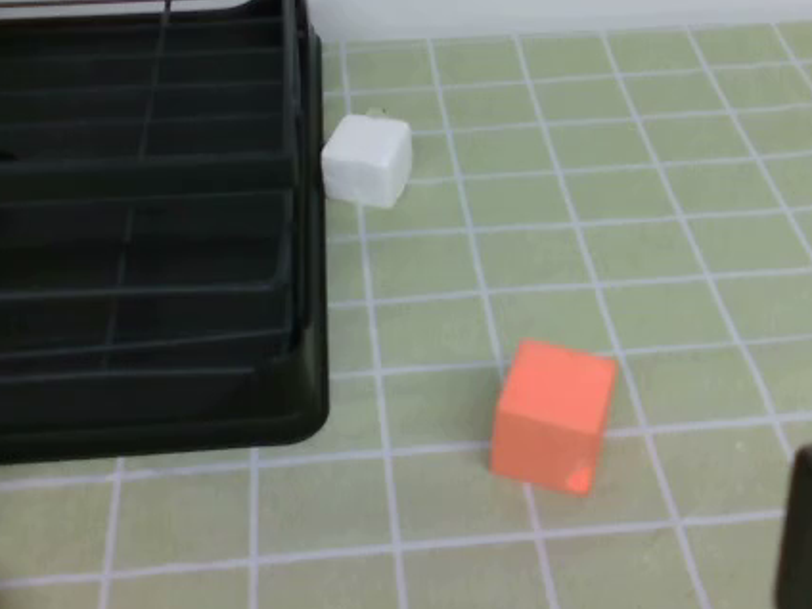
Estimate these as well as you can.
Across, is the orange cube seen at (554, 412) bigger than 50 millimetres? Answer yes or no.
no
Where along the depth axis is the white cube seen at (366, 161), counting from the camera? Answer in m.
about 0.545 metres
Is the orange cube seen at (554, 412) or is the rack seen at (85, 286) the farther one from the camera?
the rack
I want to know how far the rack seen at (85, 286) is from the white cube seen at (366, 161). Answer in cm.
about 14.0 centimetres
